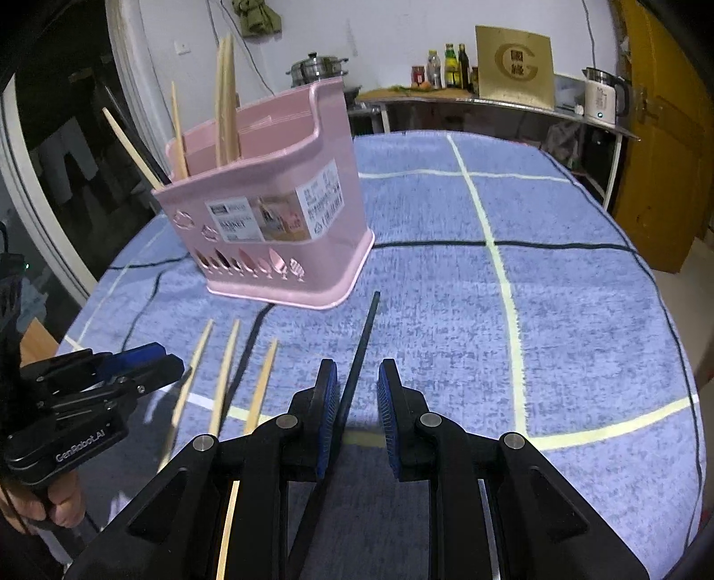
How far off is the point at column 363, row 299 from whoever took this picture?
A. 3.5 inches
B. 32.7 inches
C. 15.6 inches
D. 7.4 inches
D

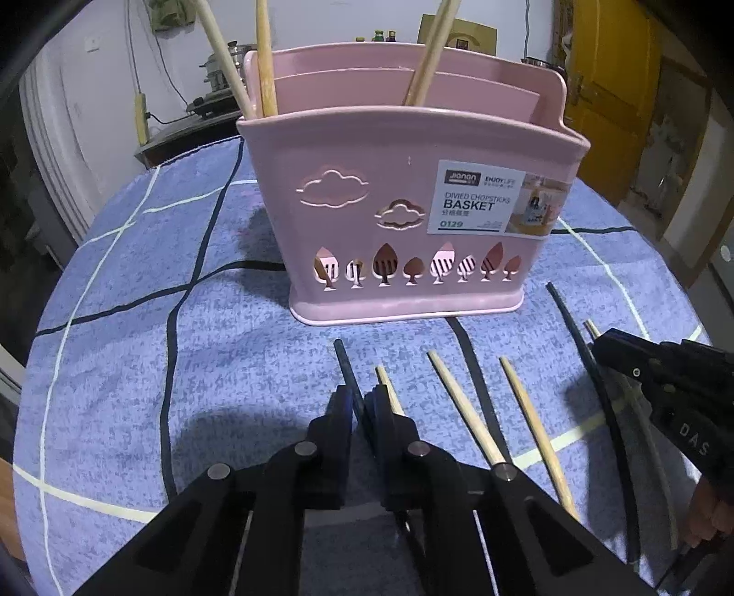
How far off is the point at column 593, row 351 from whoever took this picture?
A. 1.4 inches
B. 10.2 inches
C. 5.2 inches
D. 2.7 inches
C

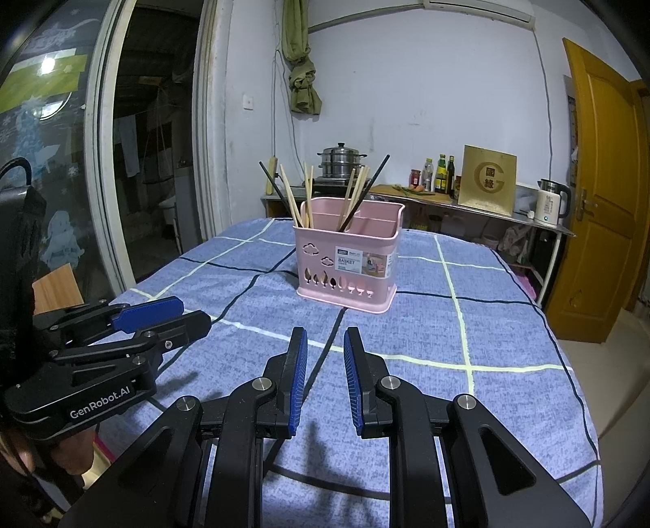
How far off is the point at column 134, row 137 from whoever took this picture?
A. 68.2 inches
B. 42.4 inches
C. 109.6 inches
A

